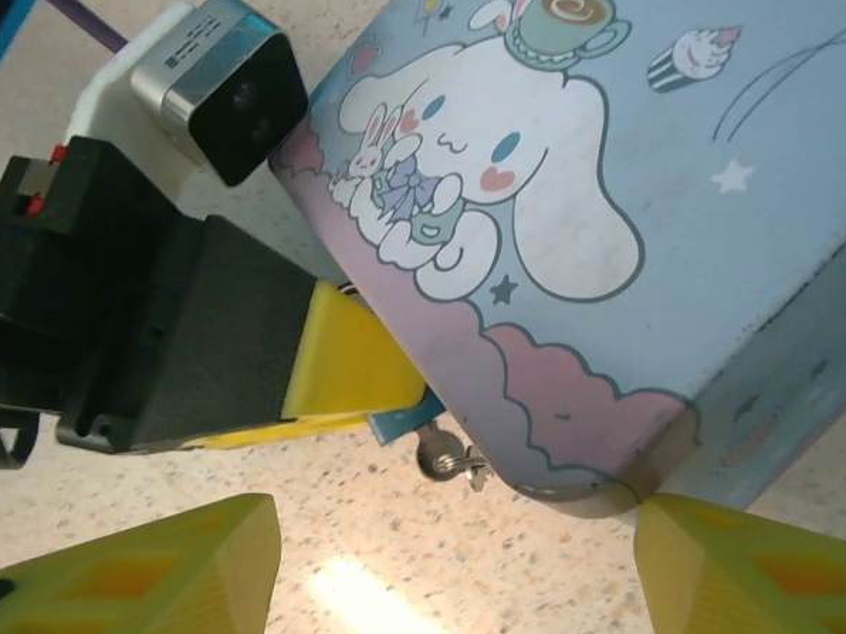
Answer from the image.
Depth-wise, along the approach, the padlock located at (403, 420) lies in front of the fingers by 58 millimeters.
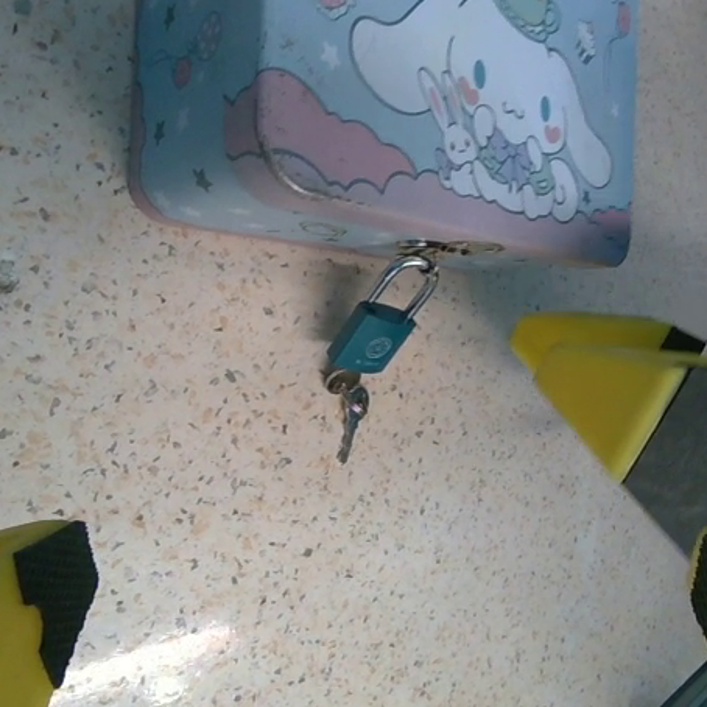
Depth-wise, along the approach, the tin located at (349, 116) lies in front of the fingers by 79 millimeters.
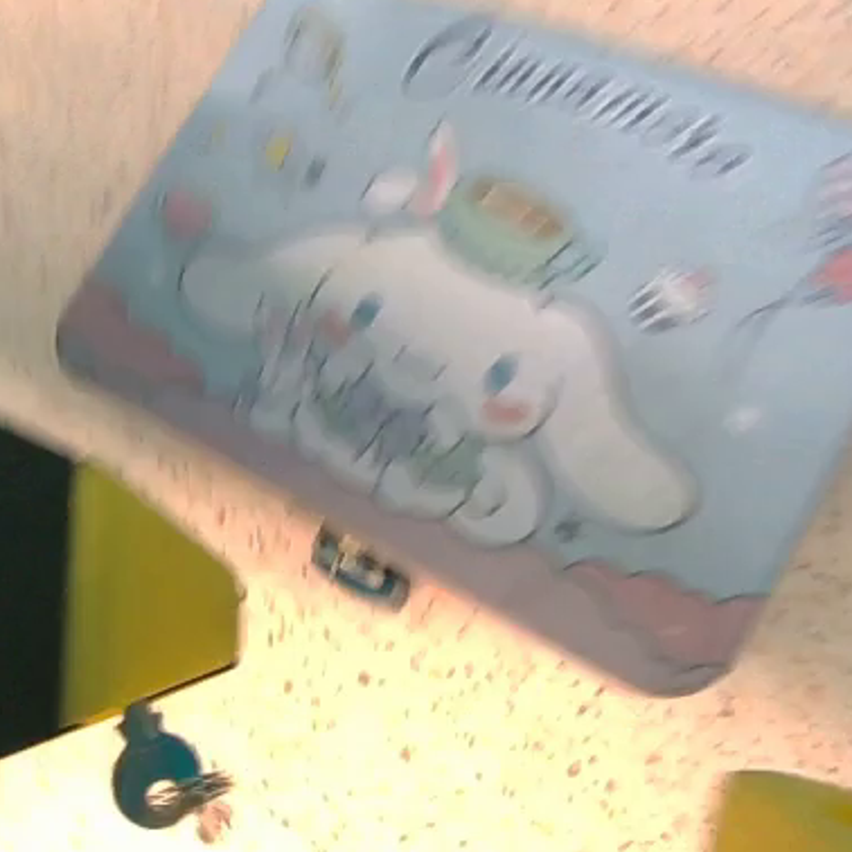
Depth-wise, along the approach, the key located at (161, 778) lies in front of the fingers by 33 millimeters.
